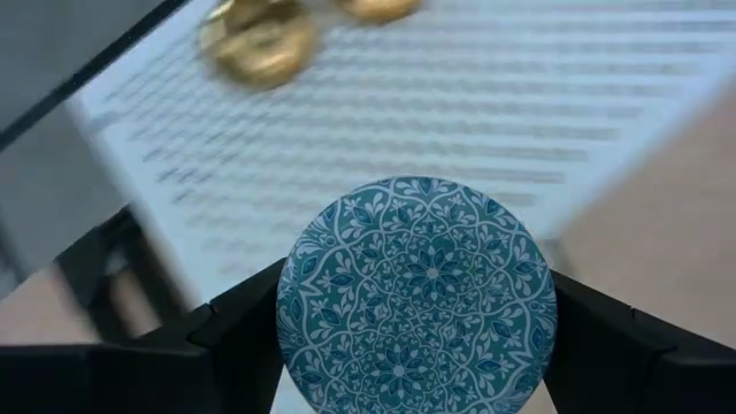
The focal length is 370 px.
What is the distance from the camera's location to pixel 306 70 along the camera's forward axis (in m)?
0.21

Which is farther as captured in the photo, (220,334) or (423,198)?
(423,198)

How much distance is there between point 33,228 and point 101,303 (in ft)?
4.77

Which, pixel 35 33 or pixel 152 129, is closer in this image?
pixel 152 129

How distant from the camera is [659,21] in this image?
0.600 ft

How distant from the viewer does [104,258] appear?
13.76 inches

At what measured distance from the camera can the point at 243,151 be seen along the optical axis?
0.673 ft

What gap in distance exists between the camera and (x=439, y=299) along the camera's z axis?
8.6 cm

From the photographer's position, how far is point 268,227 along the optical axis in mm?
194

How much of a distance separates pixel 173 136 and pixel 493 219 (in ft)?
0.64

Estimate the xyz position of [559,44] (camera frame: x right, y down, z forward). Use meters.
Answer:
(0.096, -0.085, 0.188)

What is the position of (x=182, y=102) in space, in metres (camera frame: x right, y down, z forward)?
(-0.110, -0.063, 0.214)

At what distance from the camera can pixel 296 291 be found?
0.08 metres

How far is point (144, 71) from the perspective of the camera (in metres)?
0.21

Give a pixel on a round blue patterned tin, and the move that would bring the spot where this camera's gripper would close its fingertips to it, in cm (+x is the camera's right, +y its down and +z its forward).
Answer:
[416, 292], offset (0.0, 0.0, -2.4)

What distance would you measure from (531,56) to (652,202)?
21.4 cm

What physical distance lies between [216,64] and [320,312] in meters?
0.17

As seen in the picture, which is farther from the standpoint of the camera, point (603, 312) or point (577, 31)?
point (577, 31)
